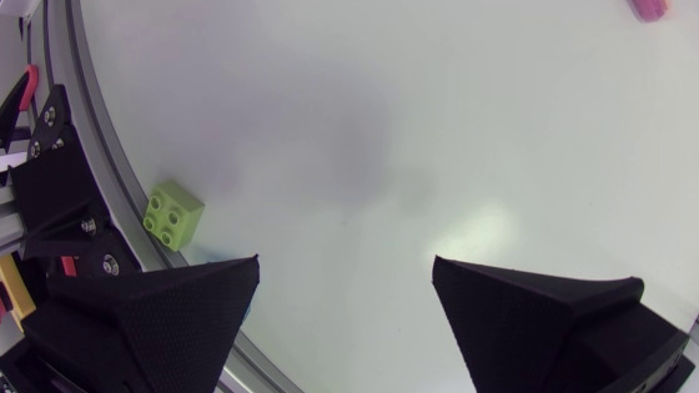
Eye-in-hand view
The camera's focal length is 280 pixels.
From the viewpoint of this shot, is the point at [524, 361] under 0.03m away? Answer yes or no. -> no
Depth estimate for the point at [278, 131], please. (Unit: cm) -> It's about 15.4cm away.
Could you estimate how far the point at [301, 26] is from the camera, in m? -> Roughly 0.141m.
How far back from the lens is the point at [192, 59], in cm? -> 14.6cm.
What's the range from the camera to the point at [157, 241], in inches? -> Looks like 6.1in.
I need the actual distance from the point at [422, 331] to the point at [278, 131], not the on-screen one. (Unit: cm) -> About 16.1cm, straight-line.
